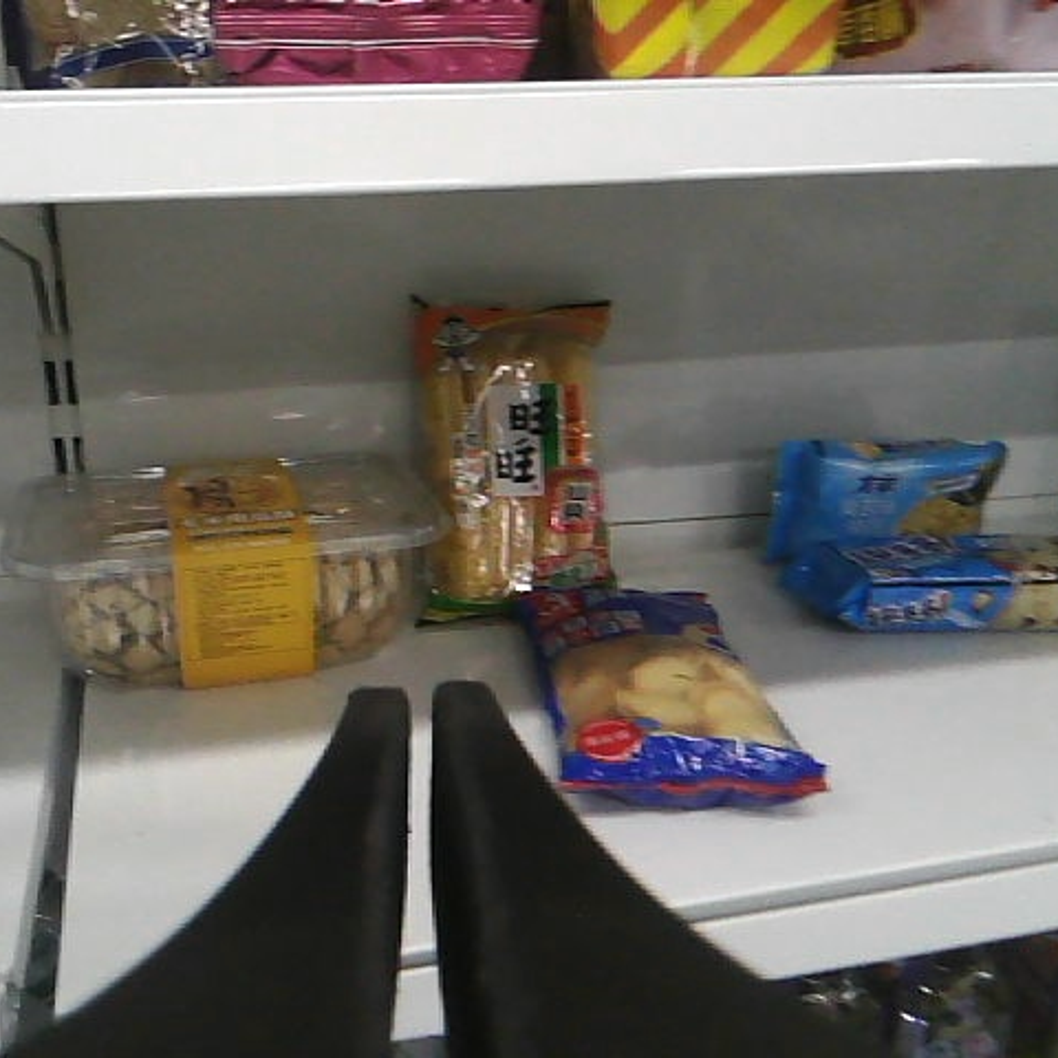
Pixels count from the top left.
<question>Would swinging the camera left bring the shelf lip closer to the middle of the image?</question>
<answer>yes</answer>
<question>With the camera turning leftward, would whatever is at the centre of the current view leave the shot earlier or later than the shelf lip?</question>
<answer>earlier</answer>
